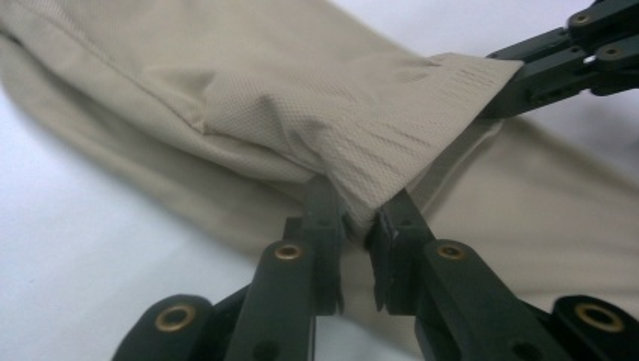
The depth of the cloth at [362, 151] is ninety-four millimetres.
The estimated distance from the cloth at [362, 151] to point [562, 223] is one hundred ten millimetres.
The camera is separated from point [24, 39] by one hundred fifty-eight millimetres.
